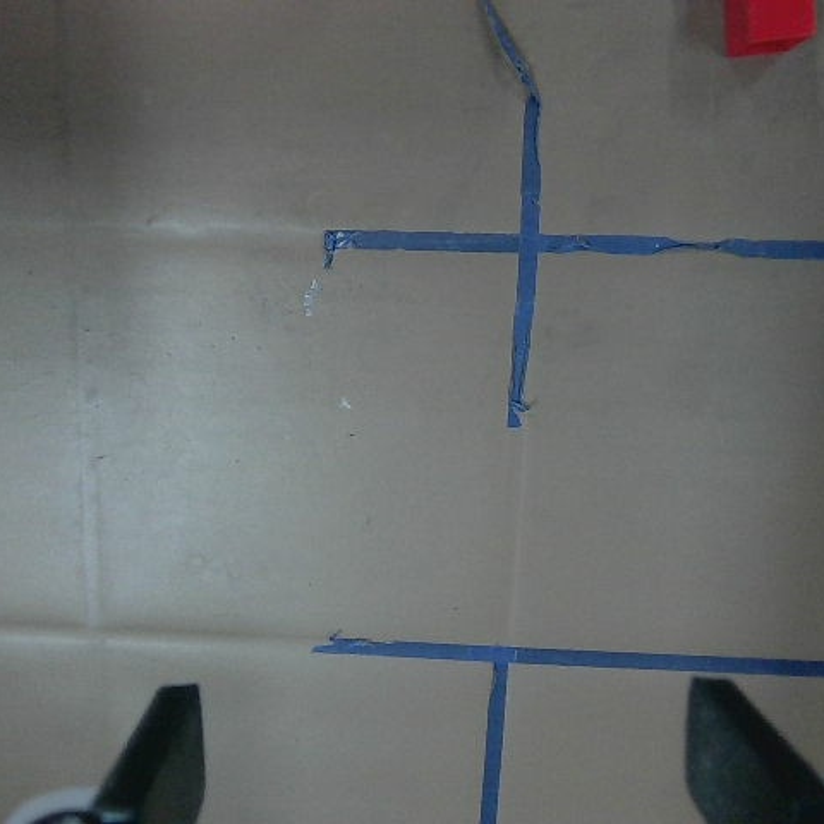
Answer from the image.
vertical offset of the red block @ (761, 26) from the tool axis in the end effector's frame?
0.215 m up
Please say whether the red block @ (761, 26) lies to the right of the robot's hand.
Yes
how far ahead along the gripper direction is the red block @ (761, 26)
0.243 m
